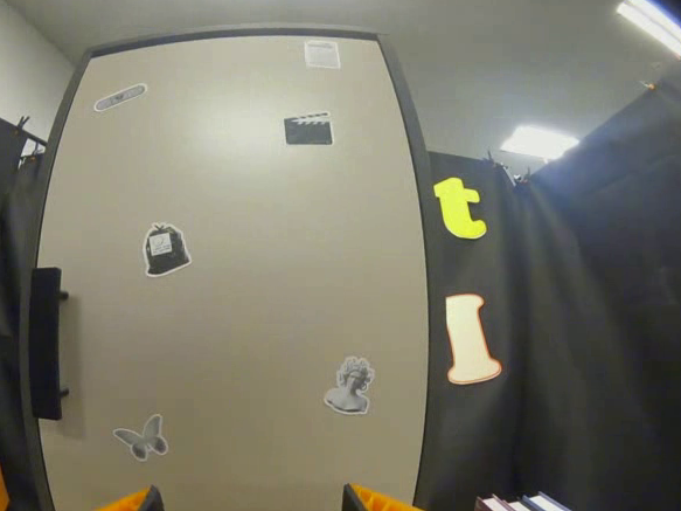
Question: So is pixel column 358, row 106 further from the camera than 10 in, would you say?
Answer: Yes.

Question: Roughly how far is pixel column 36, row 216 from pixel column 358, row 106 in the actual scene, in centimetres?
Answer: 33.6 cm.

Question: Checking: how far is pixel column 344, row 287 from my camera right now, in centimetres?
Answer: 28.6 cm.

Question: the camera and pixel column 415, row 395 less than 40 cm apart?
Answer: Yes.

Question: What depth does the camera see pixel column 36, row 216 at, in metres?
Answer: 0.278 m.

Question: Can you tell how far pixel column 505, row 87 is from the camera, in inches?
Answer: 98.8 in.

